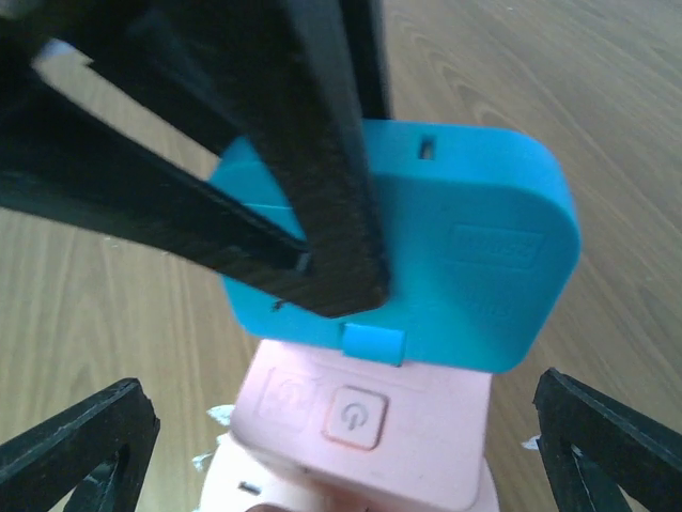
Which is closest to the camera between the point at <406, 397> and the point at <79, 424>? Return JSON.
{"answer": "point at <79, 424>"}
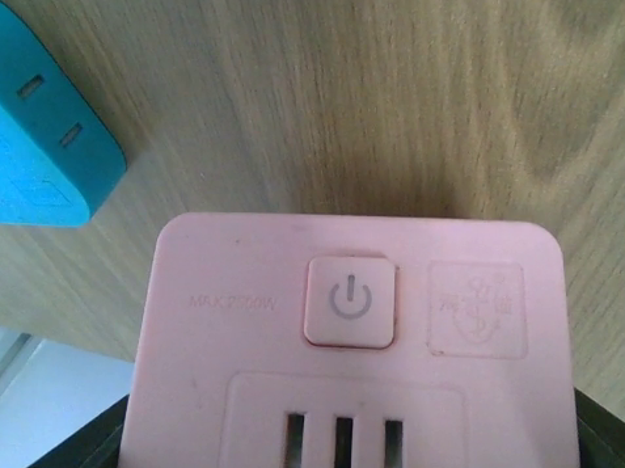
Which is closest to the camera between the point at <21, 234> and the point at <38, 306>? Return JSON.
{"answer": "point at <21, 234>"}
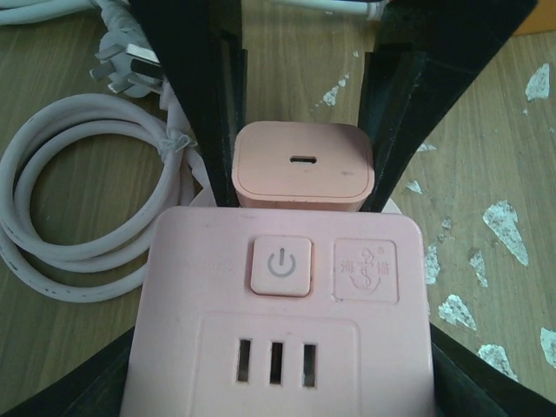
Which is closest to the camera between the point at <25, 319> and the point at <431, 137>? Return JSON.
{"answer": "point at <25, 319>"}
